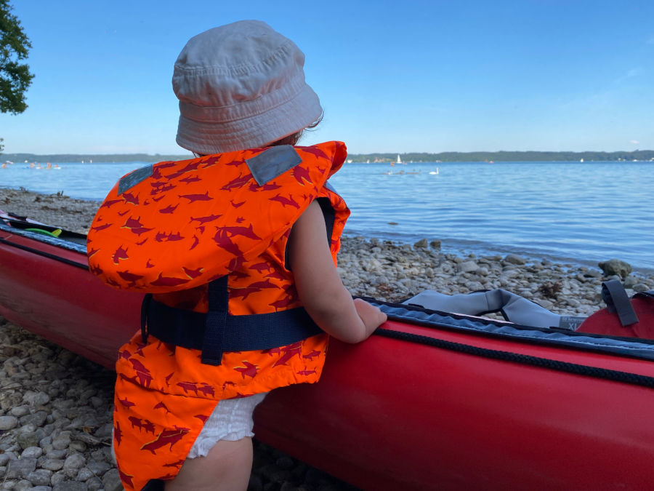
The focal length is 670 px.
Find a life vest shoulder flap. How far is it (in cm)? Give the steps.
Pixel: (203, 215)
Opposite edges: (89, 261), (344, 158)
Apparent span = sqrt((344 - 89)^2 + (261 - 158)^2) = 275 px
Physical span ≈ 35.1 cm
Distance from the camera = focal length * physical span / apparent span = 670 * 35.1 / 275 = 85.5 cm
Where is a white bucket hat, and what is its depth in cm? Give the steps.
Pixel: (240, 89)
Opposite edges: (179, 102), (303, 76)
Apparent span = sqrt((303 - 179)^2 + (102 - 76)^2) = 127 px
Physical span ≈ 17.2 cm
Distance from the camera = focal length * physical span / apparent span = 670 * 17.2 / 127 = 90.7 cm
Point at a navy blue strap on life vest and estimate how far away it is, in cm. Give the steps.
Pixel: (224, 326)
Opposite edges: (142, 323), (321, 330)
Apparent span = sqrt((321 - 142)^2 + (330 - 323)^2) = 179 px
Physical span ≈ 24.6 cm
Distance from the camera = focal length * physical span / apparent span = 670 * 24.6 / 179 = 92.1 cm
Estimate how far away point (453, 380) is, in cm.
98.3
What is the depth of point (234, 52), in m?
0.901
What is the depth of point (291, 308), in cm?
95.6
